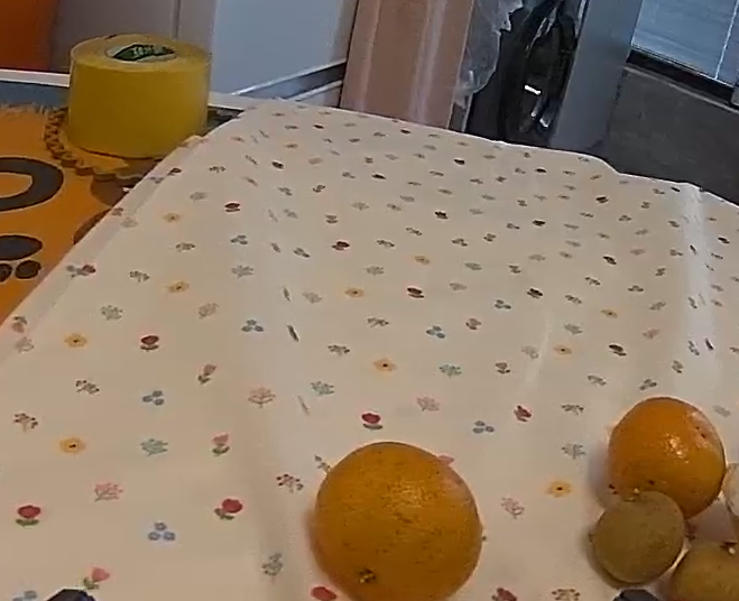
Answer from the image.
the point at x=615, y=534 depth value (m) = 0.23
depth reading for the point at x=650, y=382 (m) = 0.32
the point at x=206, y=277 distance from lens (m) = 0.31
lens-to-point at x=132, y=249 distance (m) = 0.33
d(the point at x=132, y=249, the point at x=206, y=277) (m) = 0.04
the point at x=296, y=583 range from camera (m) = 0.21
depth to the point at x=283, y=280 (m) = 0.33
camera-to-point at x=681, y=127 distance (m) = 2.69
